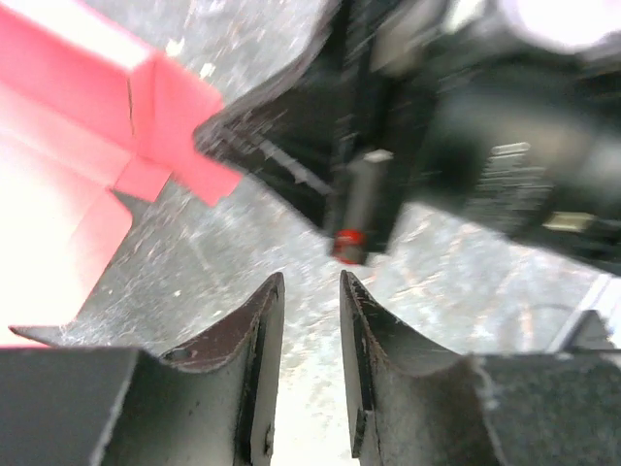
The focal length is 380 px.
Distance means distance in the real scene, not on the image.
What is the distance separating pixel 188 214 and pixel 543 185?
0.625 ft

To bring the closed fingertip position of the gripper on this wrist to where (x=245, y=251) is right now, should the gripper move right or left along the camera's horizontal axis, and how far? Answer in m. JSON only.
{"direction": "left", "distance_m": 0.044}

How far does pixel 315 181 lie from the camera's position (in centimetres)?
14.4

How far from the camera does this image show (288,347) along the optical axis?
0.796 ft

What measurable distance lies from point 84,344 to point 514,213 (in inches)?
7.77

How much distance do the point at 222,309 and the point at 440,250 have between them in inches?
8.19

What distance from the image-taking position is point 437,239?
347 millimetres

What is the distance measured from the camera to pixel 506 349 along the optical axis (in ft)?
1.178

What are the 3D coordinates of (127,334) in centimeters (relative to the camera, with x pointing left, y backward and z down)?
(9.9, -19.7, 5.2)

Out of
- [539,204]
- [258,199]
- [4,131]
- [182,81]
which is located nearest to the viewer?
[539,204]

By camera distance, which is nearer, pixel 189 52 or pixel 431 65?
pixel 431 65

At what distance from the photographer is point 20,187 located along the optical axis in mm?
184

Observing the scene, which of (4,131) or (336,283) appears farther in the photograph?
(336,283)

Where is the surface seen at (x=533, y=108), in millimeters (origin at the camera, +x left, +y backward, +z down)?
(-55, -96, -32)

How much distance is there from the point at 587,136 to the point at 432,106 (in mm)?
41

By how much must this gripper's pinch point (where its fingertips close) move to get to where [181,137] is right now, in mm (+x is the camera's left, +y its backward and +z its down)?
(61, -30, -65)

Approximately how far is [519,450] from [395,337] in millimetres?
59

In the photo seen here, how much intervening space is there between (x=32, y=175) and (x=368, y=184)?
17.3cm

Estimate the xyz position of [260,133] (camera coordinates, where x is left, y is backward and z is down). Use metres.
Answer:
(0.022, -0.147, -0.039)

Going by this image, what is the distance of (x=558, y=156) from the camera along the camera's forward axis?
96 mm

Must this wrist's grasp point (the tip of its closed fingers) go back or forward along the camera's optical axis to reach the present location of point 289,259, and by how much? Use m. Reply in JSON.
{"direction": "forward", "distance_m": 0.111}

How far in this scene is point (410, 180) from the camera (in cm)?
10.6

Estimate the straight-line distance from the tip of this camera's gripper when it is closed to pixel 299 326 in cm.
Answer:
11.0

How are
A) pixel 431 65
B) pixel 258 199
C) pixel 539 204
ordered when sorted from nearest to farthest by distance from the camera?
pixel 431 65 < pixel 539 204 < pixel 258 199

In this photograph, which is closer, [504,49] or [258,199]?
[504,49]

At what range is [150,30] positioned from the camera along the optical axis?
0.250m

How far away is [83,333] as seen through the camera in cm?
18.7
